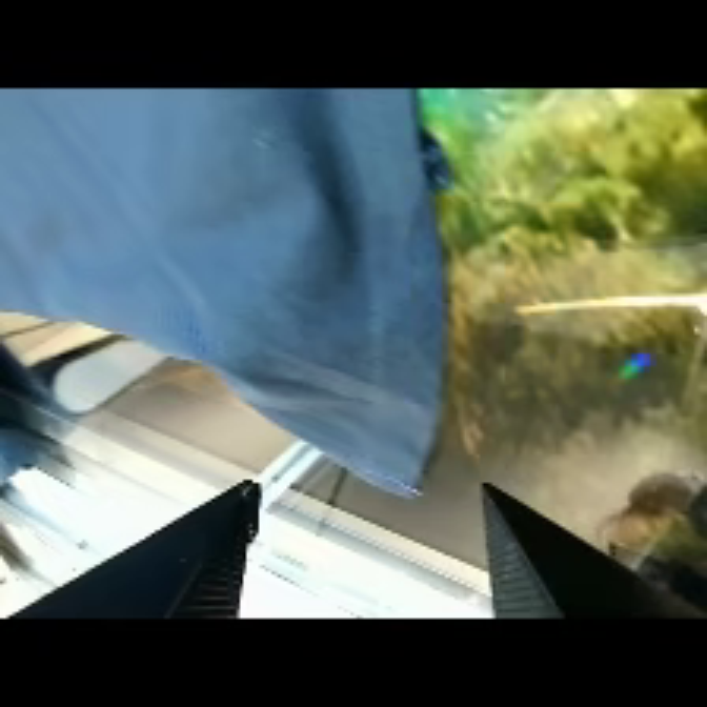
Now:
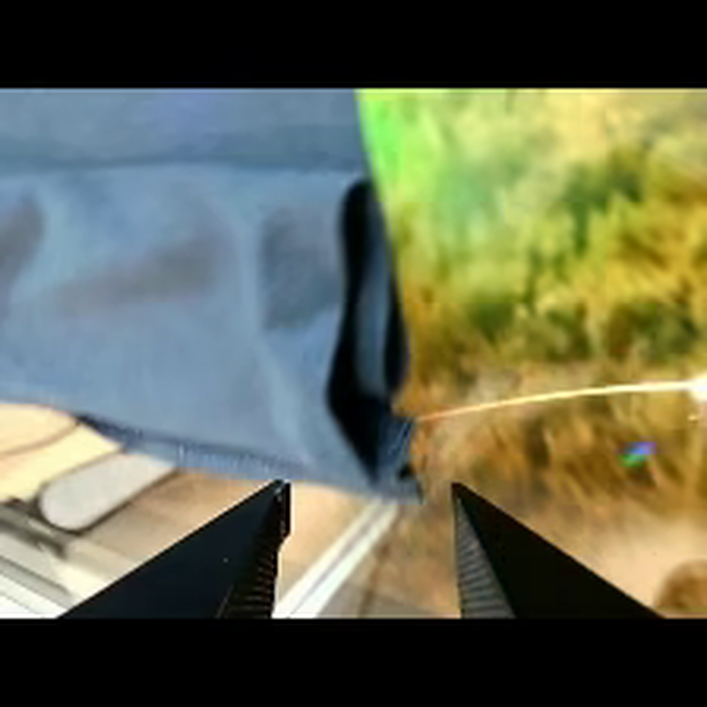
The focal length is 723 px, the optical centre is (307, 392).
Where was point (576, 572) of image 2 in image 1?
on the gripper
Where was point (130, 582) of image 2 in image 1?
on the gripper
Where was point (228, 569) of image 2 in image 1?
on the gripper
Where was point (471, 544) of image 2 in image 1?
on the gripper
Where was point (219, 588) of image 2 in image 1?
on the gripper
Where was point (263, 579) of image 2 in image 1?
on the gripper
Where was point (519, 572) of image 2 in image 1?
on the gripper
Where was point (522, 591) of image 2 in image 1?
on the gripper
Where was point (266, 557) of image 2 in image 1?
on the gripper
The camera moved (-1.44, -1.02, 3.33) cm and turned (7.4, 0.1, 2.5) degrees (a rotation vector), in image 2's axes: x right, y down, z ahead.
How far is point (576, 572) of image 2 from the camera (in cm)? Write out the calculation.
Same point in image 1: it moves with the camera, so can't triangulate
Depth ≈ 11.8 cm
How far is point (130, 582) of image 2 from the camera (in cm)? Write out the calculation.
Same point in image 1: it moves with the camera, so can't triangulate
Depth ≈ 11.4 cm
